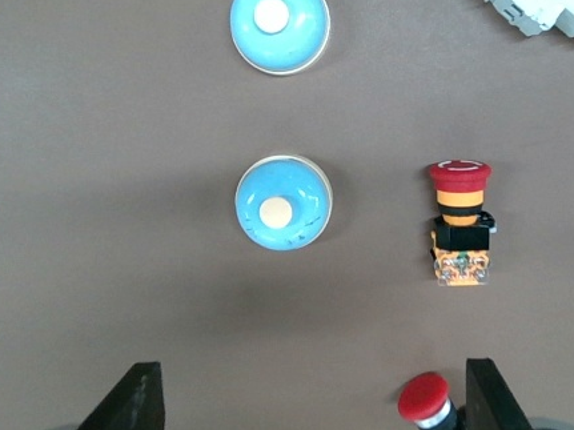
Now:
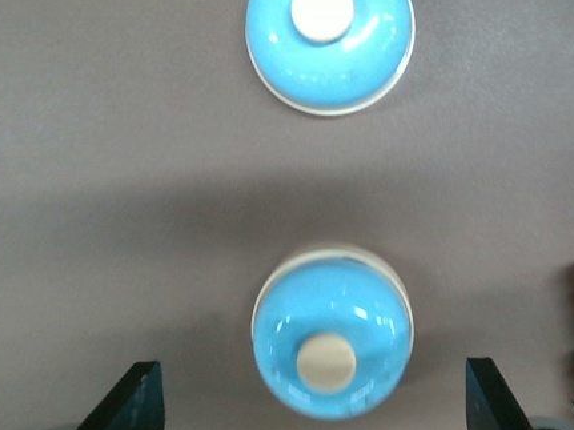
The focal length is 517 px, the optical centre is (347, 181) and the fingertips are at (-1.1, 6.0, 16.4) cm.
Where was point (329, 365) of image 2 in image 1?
[278, 213]
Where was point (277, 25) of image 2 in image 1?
[247, 22]
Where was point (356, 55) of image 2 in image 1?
[292, 40]
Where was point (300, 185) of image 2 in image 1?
[264, 117]
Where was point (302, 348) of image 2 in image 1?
[263, 205]
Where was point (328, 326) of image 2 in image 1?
[278, 194]
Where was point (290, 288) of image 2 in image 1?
[257, 174]
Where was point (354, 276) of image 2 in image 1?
[295, 169]
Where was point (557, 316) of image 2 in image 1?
[419, 197]
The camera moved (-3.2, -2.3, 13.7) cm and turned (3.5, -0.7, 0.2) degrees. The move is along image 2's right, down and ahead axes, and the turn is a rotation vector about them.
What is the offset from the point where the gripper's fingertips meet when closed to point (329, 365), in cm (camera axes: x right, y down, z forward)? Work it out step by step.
Same point in image 1: (278, 213)
Lens distortion: small
With the camera's turn undone = (278, 213) rotated by (-3.5, 0.7, -0.2) degrees = (284, 245)
Parallax in y = 245 − 365 = -120 px
Pixels from centre = 245 − 181 = 64 px
Depth = (focal length × move down − pixels from centre × move ahead) / parallax = (517 × (-2.3) − 64 × 13.7) / (-120) = (-1189.1 − 876.8) / (-120) = -2065.9 / (-120) = 17.2 cm
Right of the camera = (x − centre x) × depth / focal length = (329 − 347) × 17.2 / 517 = -0.6 cm
Down from the camera = (y − centre y) × depth / focal length = (365 − 181) × 17.2 / 517 = 6.1 cm
Offset = (right, down, depth) − fingertips = (-0.6, 6.1, 17.2) − (-1.1, 6.0, 16.4) = (0.5, 0.1, 0.8) cm
Would the fingertips close on that exact spot? maybe
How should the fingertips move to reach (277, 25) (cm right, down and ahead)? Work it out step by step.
Same point in image 1: (247, 22)
Lens distortion: small, but the parallax is too slight for a reliable depth
Depth by eye ≈ 16.6 cm
Right of the camera = (x − centre x) × depth / focal length = (277 − 347) × 16.6 / 517 = -2.2 cm
Down from the camera = (y − centre y) × depth / focal length = (25 − 181) × 16.6 / 517 = -5.0 cm
Offset = (right, down, depth) − fingertips = (-2.2, -5.0, 16.6) − (-1.1, 6.0, 16.4) = (-1.1, -11.0, 0.2) cm
Would the fingertips close on that exact spot? no
